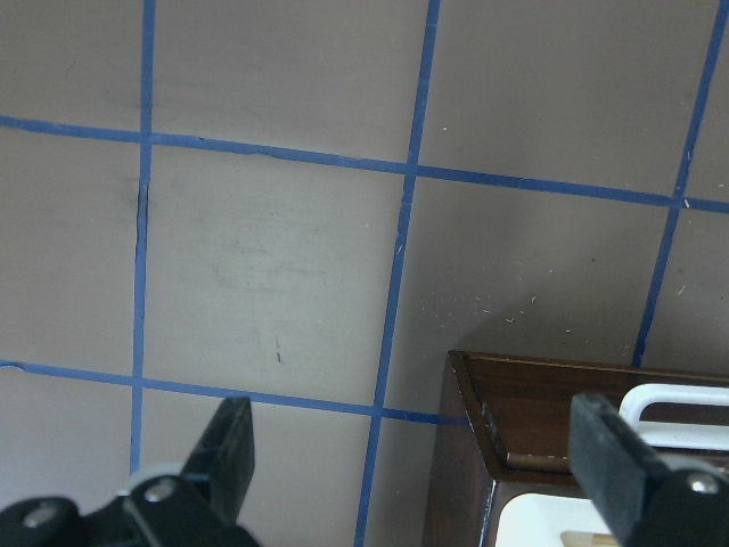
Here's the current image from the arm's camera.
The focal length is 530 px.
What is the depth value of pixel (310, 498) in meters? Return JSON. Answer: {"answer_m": 0.547}
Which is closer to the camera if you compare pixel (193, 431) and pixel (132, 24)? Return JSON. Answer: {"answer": "pixel (132, 24)"}
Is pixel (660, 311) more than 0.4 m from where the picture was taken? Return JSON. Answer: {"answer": true}
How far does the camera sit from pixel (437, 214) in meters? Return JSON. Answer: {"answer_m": 0.484}
